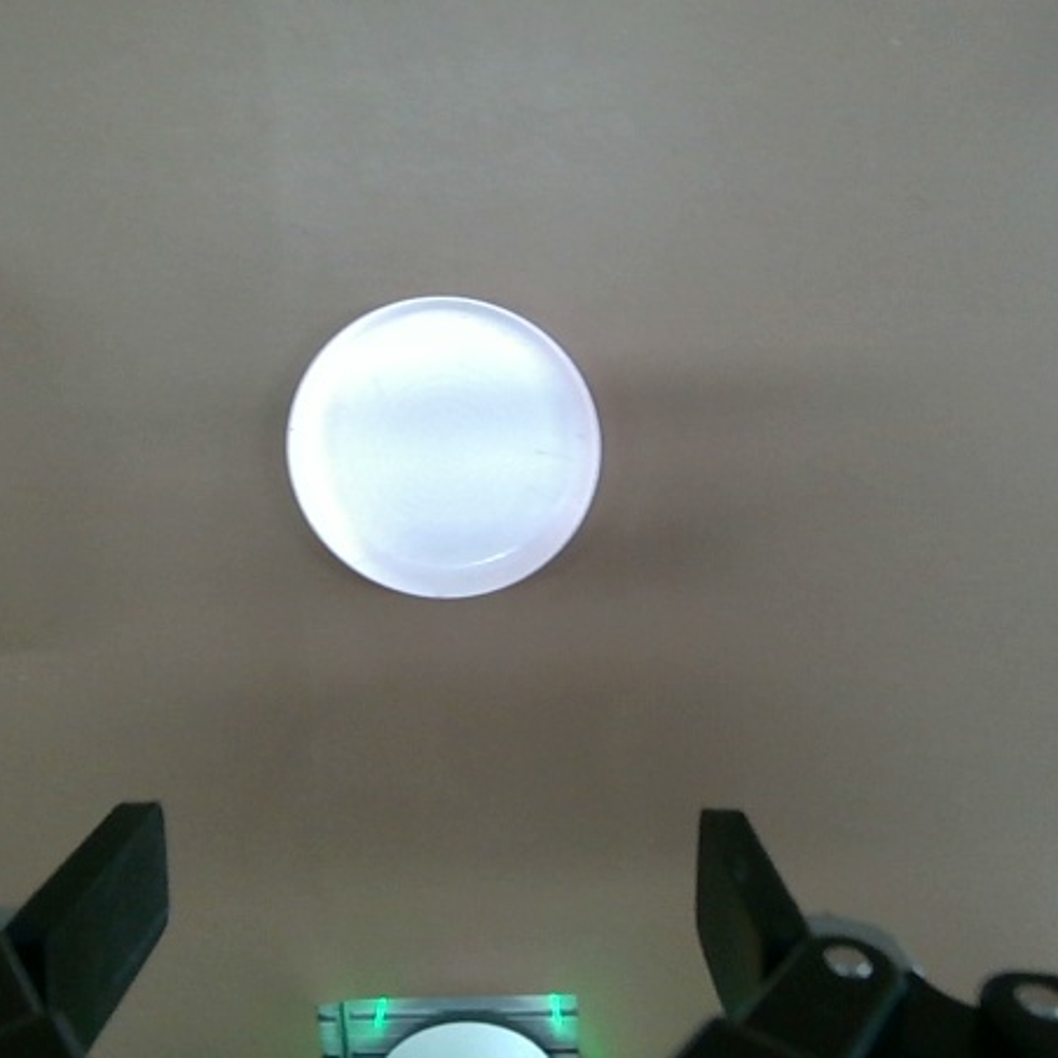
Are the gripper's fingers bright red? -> No, they are black.
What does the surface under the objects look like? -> It is a plain, smooth, brownish-grey surface.
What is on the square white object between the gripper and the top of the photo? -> The white object is round, not square.
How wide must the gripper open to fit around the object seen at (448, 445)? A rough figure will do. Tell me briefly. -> Approximately 19 centimeters.
